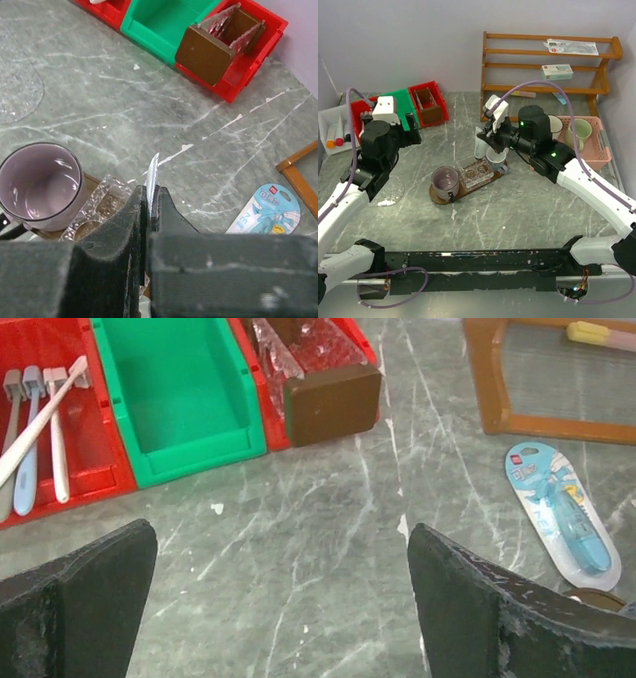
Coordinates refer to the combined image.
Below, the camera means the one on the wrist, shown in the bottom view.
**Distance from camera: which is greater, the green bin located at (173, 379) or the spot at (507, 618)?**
The green bin located at (173, 379).

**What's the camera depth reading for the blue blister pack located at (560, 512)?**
46.6cm.

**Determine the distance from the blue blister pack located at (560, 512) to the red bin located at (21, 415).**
53.6cm.

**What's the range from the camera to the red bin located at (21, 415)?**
41.8cm.

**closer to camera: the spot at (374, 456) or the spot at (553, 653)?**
The spot at (553, 653).

